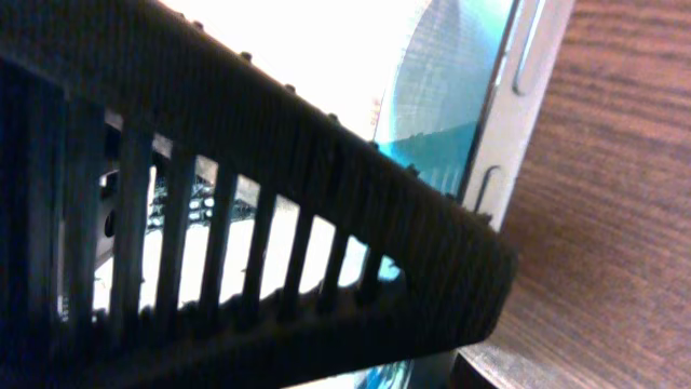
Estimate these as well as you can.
Camera distance of the spot at pixel (564, 48)?
A. 46 millimetres B. 87 millimetres
B
Camera distance of the spot at pixel (593, 99)?
A. 84 millimetres B. 123 millimetres C. 180 millimetres
A
Camera distance of the spot at pixel (358, 150)?
A. 93 millimetres B. 59 millimetres C. 38 millimetres
C
Camera distance of the spot at pixel (504, 358)?
A. 57 millimetres B. 108 millimetres C. 204 millimetres
B
Camera distance of the spot at pixel (646, 211)?
A. 125 millimetres B. 78 millimetres
B
Camera distance of the spot at pixel (629, 262)?
A. 49 millimetres B. 82 millimetres
B
depth of the spot at pixel (500, 334)
A. 49 millimetres B. 108 millimetres C. 237 millimetres D. 518 millimetres
B
